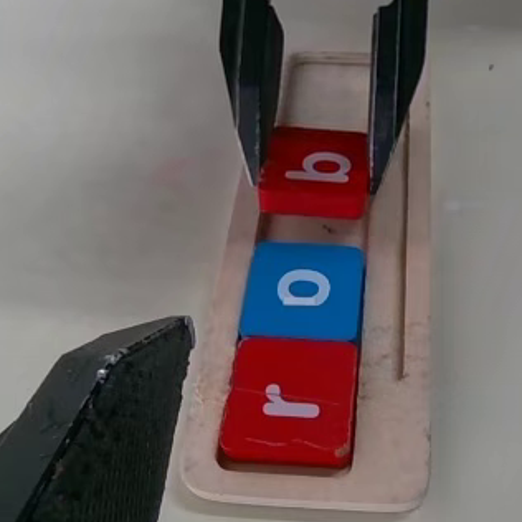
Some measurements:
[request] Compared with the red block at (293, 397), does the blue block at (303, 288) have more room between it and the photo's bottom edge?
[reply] yes
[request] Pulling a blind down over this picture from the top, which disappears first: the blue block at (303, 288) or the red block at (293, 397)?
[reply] the blue block
